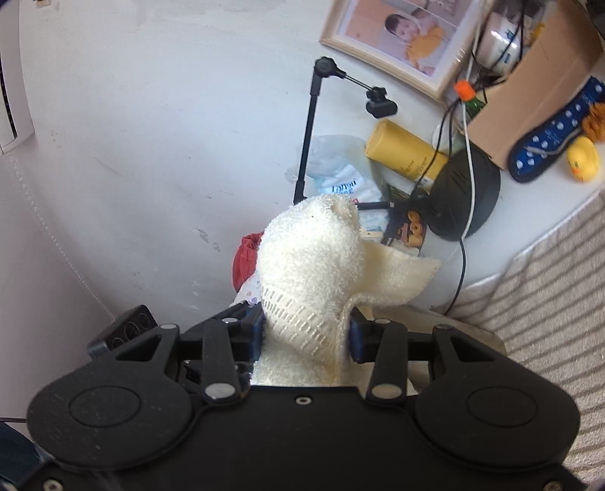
**how far away is the point at (173, 168) from the camera in this shot
Answer in mm.**
Approximately 742 mm

**Tell me how far into the scene the cream towel at (314, 264) sits, measured from the camera. Answer in mm.**
Approximately 118 mm

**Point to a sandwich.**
Sandwich not found

**Distance of the point at (156, 114) from the lens in mm?**
Approximately 600 mm

